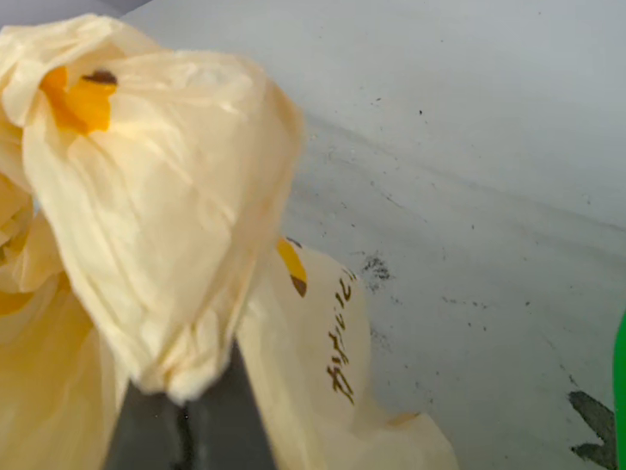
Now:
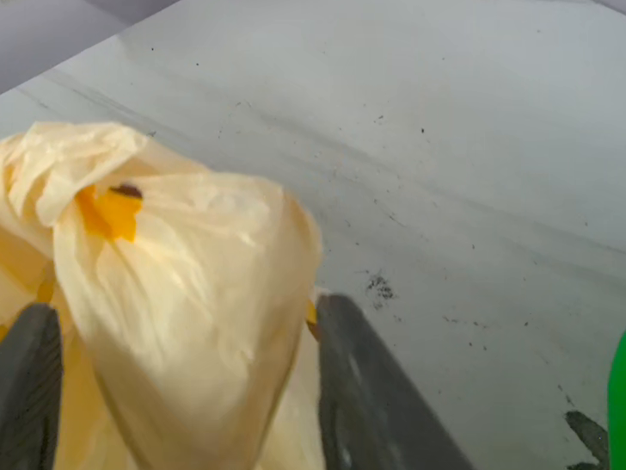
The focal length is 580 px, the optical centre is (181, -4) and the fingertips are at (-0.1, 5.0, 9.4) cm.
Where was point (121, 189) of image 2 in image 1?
[94, 77]
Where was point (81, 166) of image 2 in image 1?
[51, 52]
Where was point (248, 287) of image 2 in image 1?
[229, 151]
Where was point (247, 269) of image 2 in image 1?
[228, 134]
